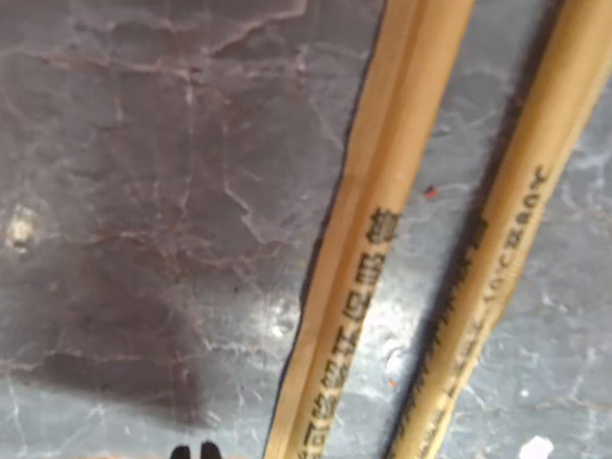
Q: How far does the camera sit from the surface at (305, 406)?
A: Approx. 4.0 inches.
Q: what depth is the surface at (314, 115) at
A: Approx. 3.1 inches.
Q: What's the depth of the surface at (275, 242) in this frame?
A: Approx. 3.5 inches.
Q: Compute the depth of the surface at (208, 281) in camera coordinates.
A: Approx. 3.5 inches.
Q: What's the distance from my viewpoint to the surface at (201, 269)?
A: Approx. 3.4 inches.
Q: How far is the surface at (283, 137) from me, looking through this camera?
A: Approx. 3.1 inches.
